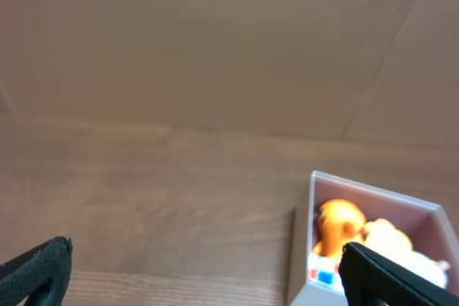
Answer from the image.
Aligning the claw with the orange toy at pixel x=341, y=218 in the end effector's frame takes 205 millimeters right and 202 millimeters down.
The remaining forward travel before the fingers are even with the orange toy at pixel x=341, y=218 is 265 millimeters.
